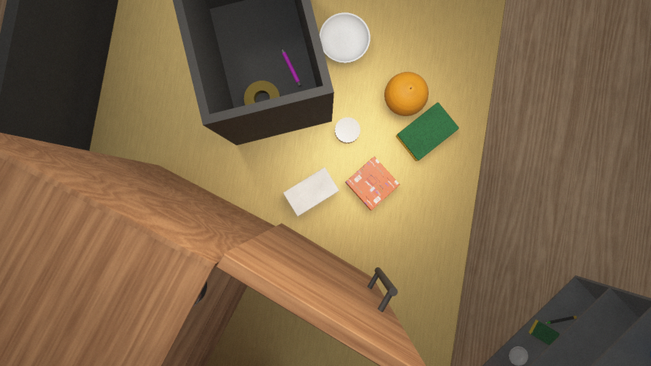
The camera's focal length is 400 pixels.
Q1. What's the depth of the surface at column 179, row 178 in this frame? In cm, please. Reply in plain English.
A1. The depth of the surface at column 179, row 178 is 76.6 centimeters.

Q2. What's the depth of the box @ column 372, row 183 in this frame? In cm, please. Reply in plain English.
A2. The depth of the box @ column 372, row 183 is 77.4 centimeters.

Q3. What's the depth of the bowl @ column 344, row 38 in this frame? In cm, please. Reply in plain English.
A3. The depth of the bowl @ column 344, row 38 is 81.0 centimeters.

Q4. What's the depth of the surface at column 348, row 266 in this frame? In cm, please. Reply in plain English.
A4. The depth of the surface at column 348, row 266 is 73.5 centimeters.

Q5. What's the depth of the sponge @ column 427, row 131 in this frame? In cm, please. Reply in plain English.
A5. The depth of the sponge @ column 427, row 131 is 78.1 centimeters.

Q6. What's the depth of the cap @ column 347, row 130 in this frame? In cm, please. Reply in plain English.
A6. The depth of the cap @ column 347, row 130 is 78.7 centimeters.

